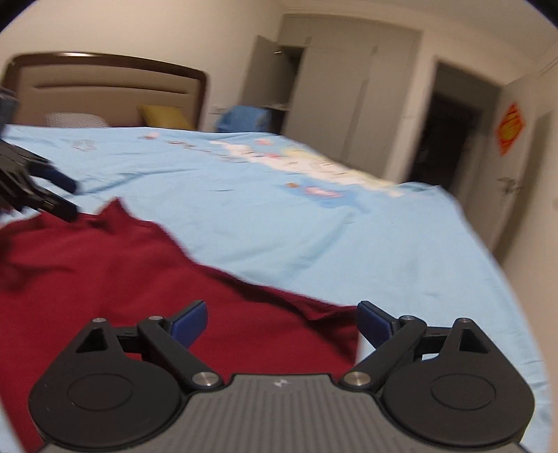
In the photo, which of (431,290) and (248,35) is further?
(248,35)

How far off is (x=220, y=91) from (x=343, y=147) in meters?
1.500

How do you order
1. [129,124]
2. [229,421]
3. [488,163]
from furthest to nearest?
[488,163], [129,124], [229,421]

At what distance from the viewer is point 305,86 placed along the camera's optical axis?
265.1 centimetres

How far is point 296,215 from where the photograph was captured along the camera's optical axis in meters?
0.531

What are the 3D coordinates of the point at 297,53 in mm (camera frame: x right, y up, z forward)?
(213, 2468, 2751)

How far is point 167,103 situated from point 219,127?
915 millimetres

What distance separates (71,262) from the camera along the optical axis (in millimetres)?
224

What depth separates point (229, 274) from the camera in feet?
0.873

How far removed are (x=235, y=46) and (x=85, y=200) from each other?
2796 mm

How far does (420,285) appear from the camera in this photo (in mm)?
369

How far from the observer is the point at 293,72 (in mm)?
3145

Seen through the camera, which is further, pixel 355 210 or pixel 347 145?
pixel 347 145

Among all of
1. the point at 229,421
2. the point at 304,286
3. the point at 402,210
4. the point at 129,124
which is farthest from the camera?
the point at 129,124

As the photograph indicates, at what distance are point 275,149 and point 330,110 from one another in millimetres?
1608

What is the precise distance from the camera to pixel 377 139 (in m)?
2.473

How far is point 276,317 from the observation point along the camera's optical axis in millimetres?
230

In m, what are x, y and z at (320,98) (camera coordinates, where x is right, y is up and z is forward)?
(0.447, 1.631, 2.606)

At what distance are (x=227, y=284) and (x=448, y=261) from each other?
1.509 feet

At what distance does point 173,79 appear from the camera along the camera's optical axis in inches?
66.94

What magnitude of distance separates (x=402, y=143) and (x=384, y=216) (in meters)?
2.192

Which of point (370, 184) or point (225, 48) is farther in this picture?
point (225, 48)

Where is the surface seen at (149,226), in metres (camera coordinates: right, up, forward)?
(-0.182, 0.020, 0.323)
